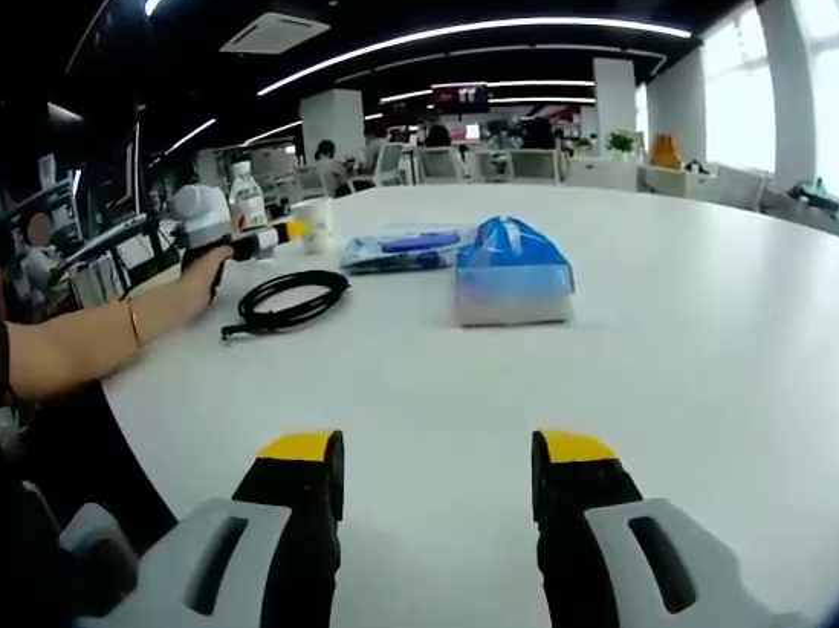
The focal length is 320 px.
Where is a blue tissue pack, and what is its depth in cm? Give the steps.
Pixel: (515, 280)
Opposite edges: (456, 271), (572, 271)
Apparent span = 572 - 456 = 116 px
Actual span ~ 10.1 cm
Depth = focal length * actual span / apparent span = 320 * 10.1 / 116 = 27.9 cm
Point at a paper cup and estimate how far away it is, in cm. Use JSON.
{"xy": [315, 211], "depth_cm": 51.3}
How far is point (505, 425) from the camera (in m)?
0.175
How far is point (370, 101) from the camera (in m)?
5.204
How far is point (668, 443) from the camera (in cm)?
13.4
